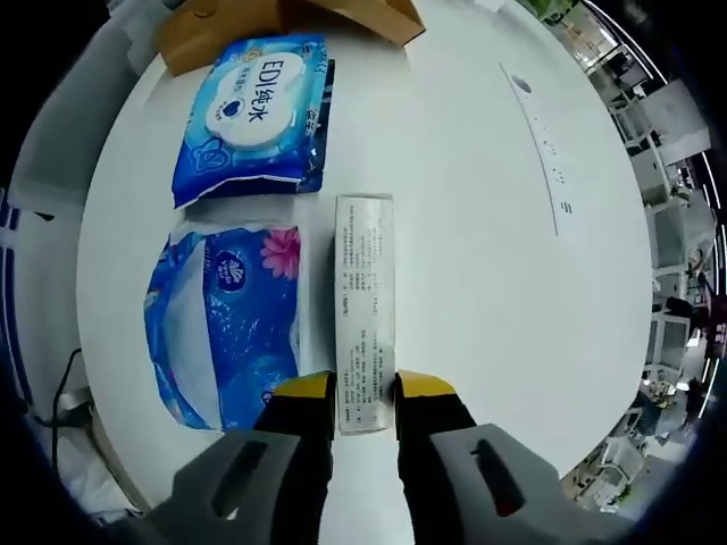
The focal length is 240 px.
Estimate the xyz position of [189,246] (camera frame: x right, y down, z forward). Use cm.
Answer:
(-9.7, -1.2, 10.6)

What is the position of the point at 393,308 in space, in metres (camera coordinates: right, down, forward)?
(0.013, 0.018, 0.108)

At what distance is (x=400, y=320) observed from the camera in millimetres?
172

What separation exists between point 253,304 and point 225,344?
26 mm

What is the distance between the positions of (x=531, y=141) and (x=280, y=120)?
280 mm

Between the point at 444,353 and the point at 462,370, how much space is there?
0.085 ft

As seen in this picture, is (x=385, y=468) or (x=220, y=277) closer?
(x=220, y=277)

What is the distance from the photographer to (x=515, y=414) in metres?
0.18

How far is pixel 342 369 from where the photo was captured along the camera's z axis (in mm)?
101

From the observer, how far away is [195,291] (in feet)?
0.33

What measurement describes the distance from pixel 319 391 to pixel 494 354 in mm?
164

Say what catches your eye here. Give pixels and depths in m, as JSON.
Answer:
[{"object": "blue wipes pack", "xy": [256, 114], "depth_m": 0.132}, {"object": "long white printed carton", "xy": [365, 307], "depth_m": 0.105}, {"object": "pink flower", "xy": [280, 253], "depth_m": 0.127}]

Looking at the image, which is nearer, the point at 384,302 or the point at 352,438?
the point at 384,302

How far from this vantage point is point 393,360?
4.19 inches

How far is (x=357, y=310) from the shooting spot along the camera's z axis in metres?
0.10

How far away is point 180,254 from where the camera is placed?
11.0 centimetres

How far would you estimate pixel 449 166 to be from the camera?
0.19 metres
